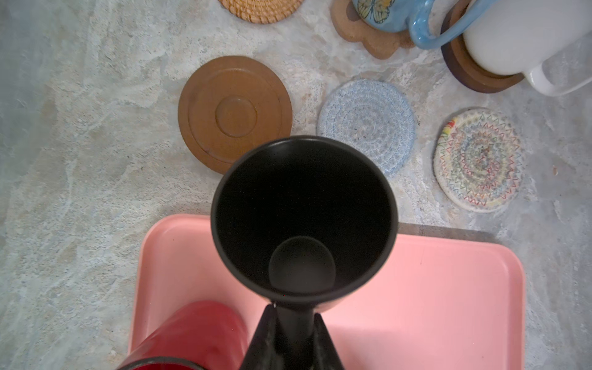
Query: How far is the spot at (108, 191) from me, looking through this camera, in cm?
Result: roughly 19.7 centimeters
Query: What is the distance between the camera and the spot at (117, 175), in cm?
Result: roughly 19.9 centimeters
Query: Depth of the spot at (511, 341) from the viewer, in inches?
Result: roughly 8.6 inches
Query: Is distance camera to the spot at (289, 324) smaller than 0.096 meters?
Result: yes
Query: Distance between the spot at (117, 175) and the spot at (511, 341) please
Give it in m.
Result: roughly 0.432 meters
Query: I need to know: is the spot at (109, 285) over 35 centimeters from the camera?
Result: no
